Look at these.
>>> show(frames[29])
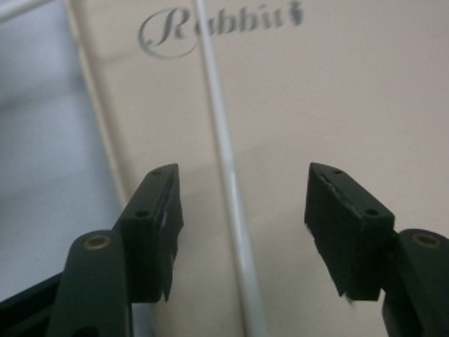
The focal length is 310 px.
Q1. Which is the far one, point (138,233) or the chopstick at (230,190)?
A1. chopstick at (230,190)

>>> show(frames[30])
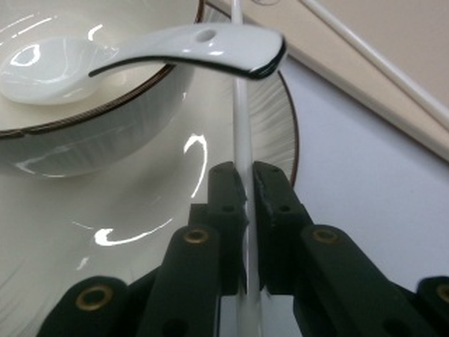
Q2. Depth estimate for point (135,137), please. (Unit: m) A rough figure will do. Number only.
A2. 0.10

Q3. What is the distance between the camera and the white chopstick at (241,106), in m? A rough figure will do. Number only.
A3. 0.14

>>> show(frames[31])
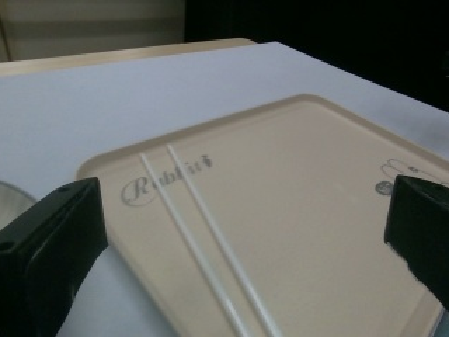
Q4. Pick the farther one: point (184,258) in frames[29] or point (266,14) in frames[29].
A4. point (266,14) in frames[29]

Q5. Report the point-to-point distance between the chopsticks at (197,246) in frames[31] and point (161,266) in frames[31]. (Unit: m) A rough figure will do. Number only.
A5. 0.03

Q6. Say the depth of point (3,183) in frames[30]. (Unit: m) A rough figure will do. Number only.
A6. 0.14

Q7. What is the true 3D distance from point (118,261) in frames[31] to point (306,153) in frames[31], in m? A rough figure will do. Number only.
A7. 0.24

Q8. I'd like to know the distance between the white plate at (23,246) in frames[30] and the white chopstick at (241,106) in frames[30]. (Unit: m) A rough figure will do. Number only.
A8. 0.11

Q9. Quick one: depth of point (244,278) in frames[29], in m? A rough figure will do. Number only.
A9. 0.12

